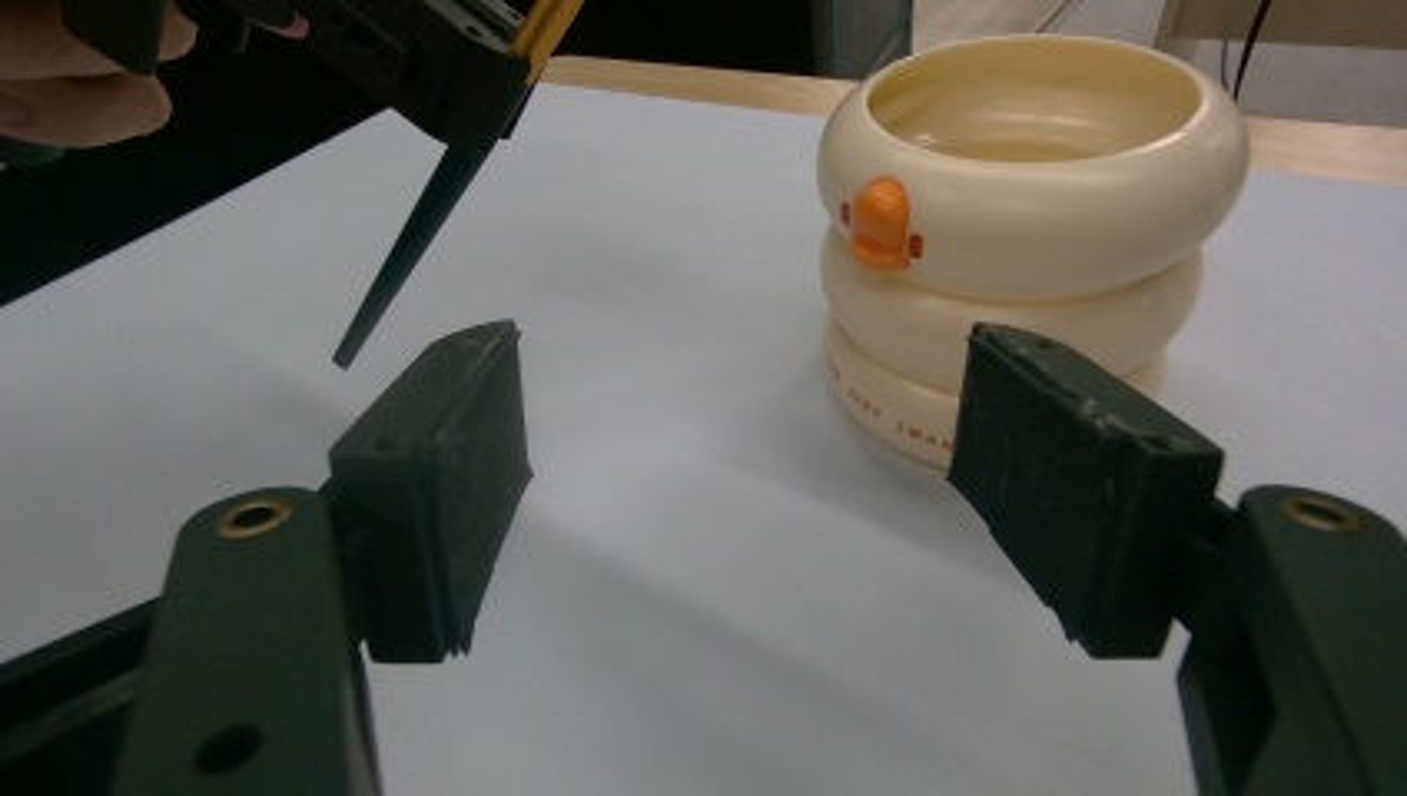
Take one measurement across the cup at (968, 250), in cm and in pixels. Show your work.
Real size ≈ 9.4 cm
Opposite edges: (820, 256), (1202, 242)
Apparent size = √((1202 - 820)² + (256 - 242)²) = 382 px
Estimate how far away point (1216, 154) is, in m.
0.16
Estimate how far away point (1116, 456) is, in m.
0.07
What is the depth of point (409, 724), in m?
0.19
